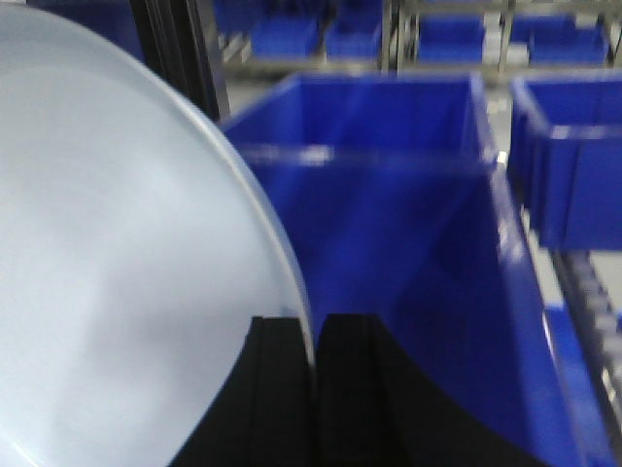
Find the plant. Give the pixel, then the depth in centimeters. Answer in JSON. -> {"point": null, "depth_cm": null}
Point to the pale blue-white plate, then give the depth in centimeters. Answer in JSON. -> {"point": [118, 253], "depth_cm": 15.0}
